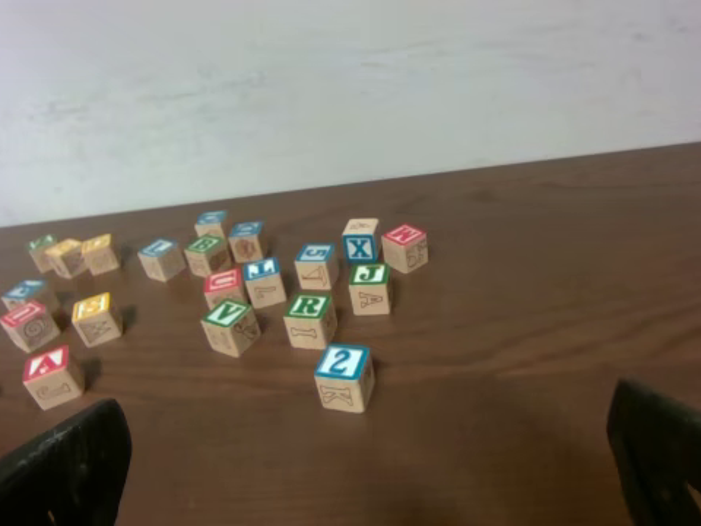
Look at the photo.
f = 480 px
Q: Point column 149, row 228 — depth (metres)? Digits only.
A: 0.596
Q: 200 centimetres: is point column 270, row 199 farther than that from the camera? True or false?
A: false
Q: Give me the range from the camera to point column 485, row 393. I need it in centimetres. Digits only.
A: 30.1
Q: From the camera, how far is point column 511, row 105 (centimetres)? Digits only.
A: 55.8
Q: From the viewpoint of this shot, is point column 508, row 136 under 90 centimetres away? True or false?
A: true
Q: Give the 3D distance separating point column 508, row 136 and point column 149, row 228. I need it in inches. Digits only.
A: 18.2
